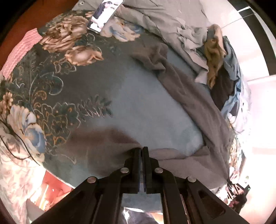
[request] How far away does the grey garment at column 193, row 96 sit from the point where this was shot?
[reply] 38.6 cm
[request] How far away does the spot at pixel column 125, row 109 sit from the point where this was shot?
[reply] 29.6 cm
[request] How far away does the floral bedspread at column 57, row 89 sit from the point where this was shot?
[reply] 22.8 cm
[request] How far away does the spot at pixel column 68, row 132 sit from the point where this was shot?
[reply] 22.8 cm
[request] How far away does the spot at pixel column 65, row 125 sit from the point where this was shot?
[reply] 22.8 cm
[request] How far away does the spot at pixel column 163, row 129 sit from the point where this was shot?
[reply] 33.3 cm
